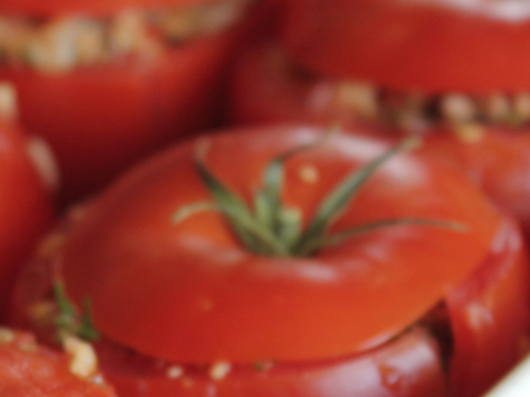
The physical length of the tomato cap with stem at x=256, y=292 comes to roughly 61 millimeters.
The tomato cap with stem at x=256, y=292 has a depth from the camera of 271 millimeters.
